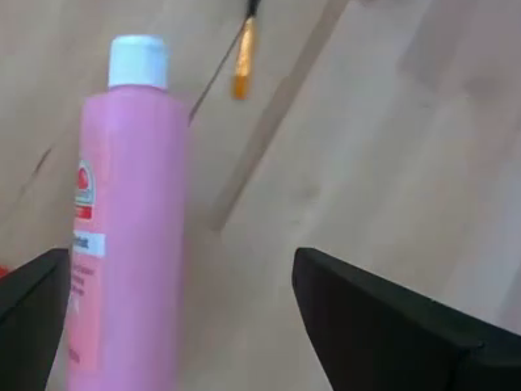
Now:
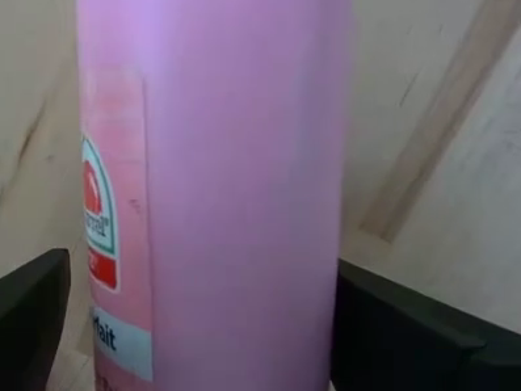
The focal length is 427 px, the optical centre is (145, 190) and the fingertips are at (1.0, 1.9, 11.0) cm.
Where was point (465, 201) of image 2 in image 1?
[256, 212]
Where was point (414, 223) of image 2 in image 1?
[232, 221]
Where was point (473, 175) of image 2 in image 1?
[260, 199]
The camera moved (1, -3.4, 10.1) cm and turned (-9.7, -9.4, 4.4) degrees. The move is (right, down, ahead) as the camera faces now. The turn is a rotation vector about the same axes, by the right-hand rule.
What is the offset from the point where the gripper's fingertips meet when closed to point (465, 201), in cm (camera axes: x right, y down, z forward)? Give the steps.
Same point in image 1: (256, 212)
Lens distortion: small
Without the rotation = (256, 212) rotated by (9.7, 9.4, -4.4) degrees = (335, 126)
Parallax in x = 335 - 465 = -130 px
Pixels from centre = 335 - 145 = 190 px
Depth = (focal length * move right - pixels from centre * move ahead) / parallax = (427 * 1 - 190 * 10.1) / (-130) = (427 - 1919) / (-130) = -1492 / (-130) = 11.5 cm
Right of the camera = (x - centre x) * depth / focal length = (465 - 145) * 11.5 / 427 = 8.6 cm
Down from the camera = (y - centre y) * depth / focal length = (201 - 190) * 11.5 / 427 = 0.3 cm
From the fingertips = (right, down, depth) - fingertips = (8.6, 0.3, 11.5) - (1.0, 1.9, 11.0) = (7.6, -1.6, 0.5) cm
Between the fingers? no
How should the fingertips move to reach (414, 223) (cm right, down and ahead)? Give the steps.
Same point in image 1: (232, 221)
Lens distortion: small
Without the rotation = (232, 221) rotated by (9.7, 9.4, -4.4) degrees = (308, 138)
Parallax in x = 308 - 414 = -106 px
Pixels from centre = 308 - 145 = 163 px
Depth = (focal length * move right - pixels from centre * move ahead) / parallax = (427 * 1 - 163 * 10.1) / (-106) = (427 - 1646.3) / (-106) = -1219.3 / (-106) = 11.5 cm
Right of the camera = (x - centre x) * depth / focal length = (414 - 145) * 11.5 / 427 = 7.2 cm
Down from the camera = (y - centre y) * depth / focal length = (223 - 190) * 11.5 / 427 = 0.9 cm
From the fingertips = (right, down, depth) - fingertips = (7.2, 0.9, 11.5) - (1.0, 1.9, 11.0) = (6.2, -1.0, 0.5) cm
Between the fingers? no
